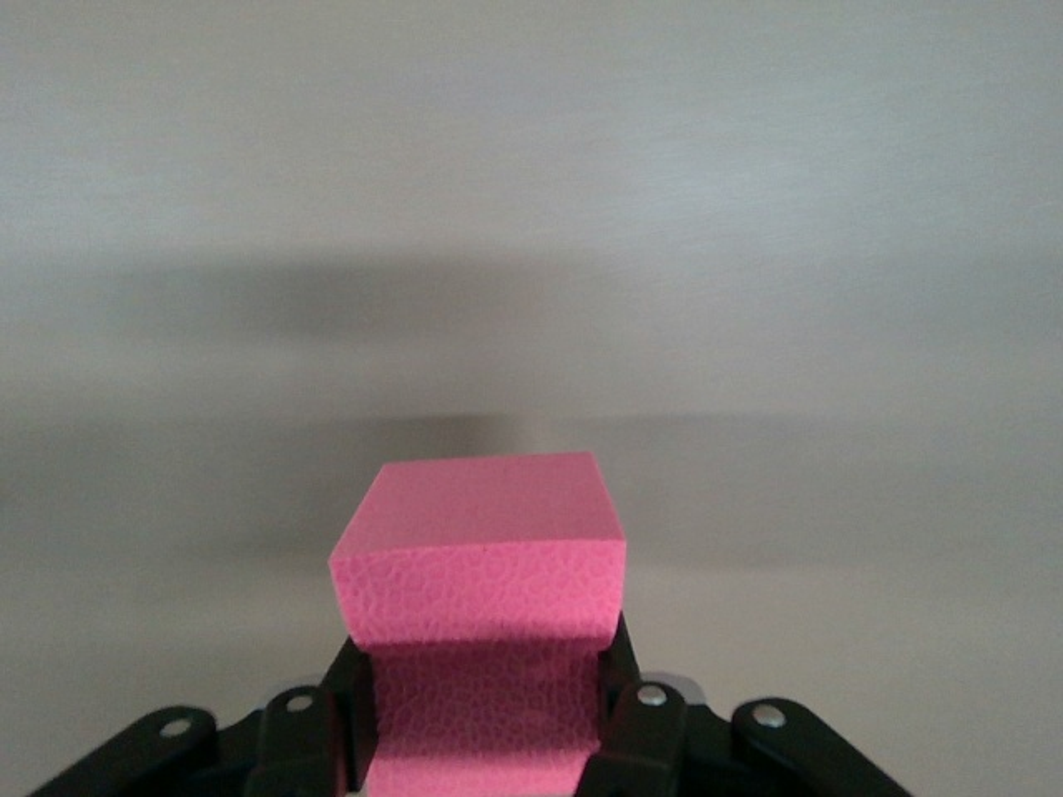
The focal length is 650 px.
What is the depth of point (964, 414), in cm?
25.2
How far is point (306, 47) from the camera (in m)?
0.22
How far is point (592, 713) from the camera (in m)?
0.13
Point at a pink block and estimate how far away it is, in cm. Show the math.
Location: (477, 568)
Opposite edges: (352, 634), (617, 620)
Span in the image = √((617 − 352)² + (634 − 620)²) = 265 px
Physical span ≈ 5.4 cm
Depth = focal length × physical span / span in the image = 650 × 5.4 / 265 = 13.2 cm
